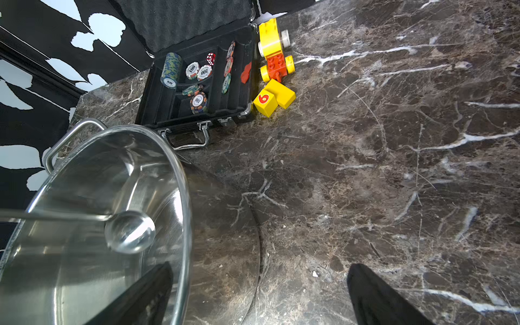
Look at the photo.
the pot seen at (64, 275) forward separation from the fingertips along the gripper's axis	0.089 meters
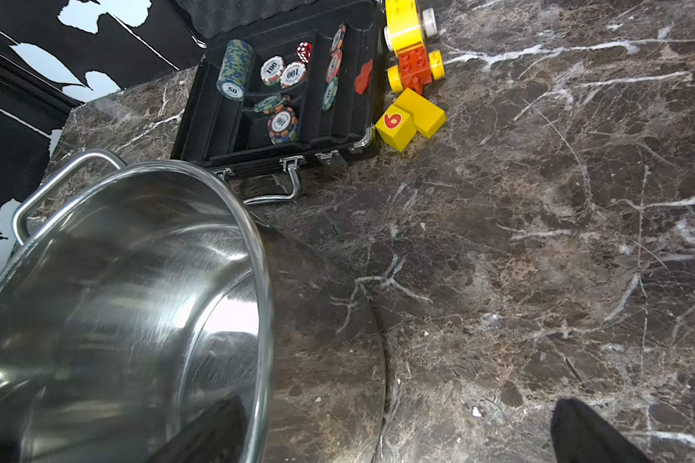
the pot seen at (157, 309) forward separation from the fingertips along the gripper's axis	0.175 meters
